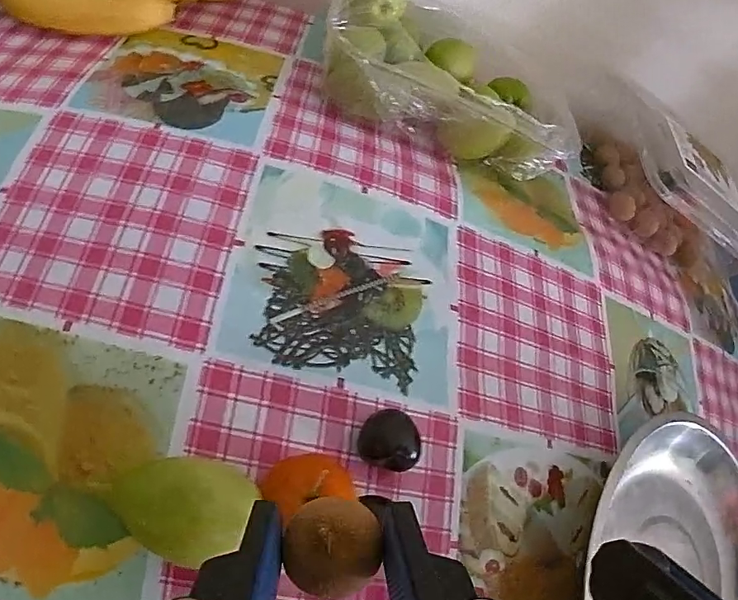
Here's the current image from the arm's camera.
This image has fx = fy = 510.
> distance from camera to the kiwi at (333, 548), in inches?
It's about 3.9in away.
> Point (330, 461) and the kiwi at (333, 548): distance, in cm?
My estimate is 7.6cm.
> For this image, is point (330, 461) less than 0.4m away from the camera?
yes
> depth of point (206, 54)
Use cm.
The depth is 30.5cm.
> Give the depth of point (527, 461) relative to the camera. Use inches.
About 9.5in from the camera.
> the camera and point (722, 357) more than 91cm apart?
no
